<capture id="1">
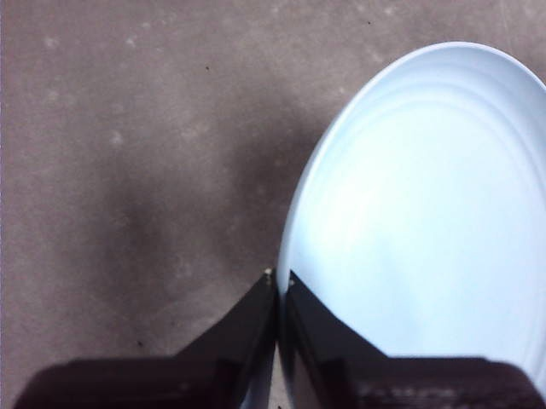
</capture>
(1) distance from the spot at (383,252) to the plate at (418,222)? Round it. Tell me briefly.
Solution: I'd say 1 inch.
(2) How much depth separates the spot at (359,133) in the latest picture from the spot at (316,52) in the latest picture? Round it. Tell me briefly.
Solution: Depth difference is 13 inches.
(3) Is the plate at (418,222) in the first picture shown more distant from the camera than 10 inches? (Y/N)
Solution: N
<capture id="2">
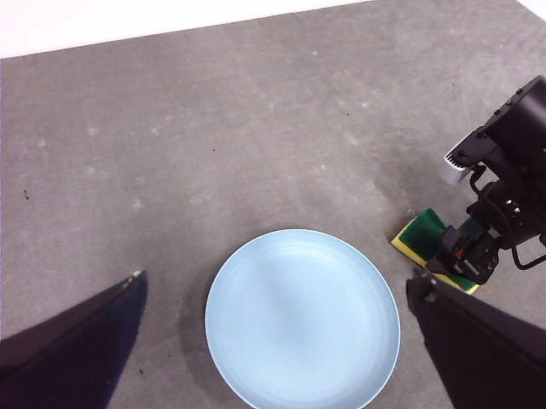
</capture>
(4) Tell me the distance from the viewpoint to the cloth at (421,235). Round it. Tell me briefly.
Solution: 18 inches.
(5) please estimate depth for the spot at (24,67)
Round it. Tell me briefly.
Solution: The camera is 24 inches from the spot at (24,67).
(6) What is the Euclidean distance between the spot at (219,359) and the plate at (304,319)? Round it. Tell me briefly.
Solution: roughly 4 inches
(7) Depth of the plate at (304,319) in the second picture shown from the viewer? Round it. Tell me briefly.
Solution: About 17 inches.
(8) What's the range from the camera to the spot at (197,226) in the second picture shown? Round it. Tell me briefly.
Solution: It's about 19 inches away.
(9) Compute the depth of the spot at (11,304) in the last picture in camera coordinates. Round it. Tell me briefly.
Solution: It's 16 inches away.
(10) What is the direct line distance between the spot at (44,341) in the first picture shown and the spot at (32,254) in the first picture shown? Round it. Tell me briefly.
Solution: Somewhere around 3 inches.
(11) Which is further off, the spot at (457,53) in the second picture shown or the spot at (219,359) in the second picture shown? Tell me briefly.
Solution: My answer is the spot at (457,53) in the second picture shown.
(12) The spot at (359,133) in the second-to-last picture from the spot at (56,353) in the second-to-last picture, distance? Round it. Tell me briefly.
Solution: Straight line: 12 inches.
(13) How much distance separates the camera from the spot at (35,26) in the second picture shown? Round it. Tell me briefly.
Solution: 23 inches from the camera.
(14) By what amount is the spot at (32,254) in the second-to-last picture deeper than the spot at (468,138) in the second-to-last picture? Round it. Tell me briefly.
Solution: The spot at (32,254) in the second-to-last picture is 6 inches farther back.
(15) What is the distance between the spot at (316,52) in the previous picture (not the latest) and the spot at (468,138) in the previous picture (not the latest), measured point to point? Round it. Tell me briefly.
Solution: 13 inches
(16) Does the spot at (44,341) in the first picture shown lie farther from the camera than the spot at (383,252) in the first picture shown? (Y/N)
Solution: Y
